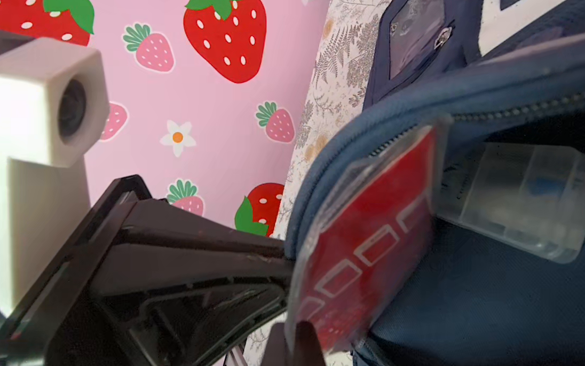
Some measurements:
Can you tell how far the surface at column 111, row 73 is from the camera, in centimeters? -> 61.5 cm
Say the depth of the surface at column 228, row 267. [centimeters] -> 14.2 cm
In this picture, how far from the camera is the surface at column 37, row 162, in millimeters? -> 109 mm
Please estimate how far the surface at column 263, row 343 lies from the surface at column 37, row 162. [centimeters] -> 55.1 cm
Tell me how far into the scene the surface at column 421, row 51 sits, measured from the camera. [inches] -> 11.2 in
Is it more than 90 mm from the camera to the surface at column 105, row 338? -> yes
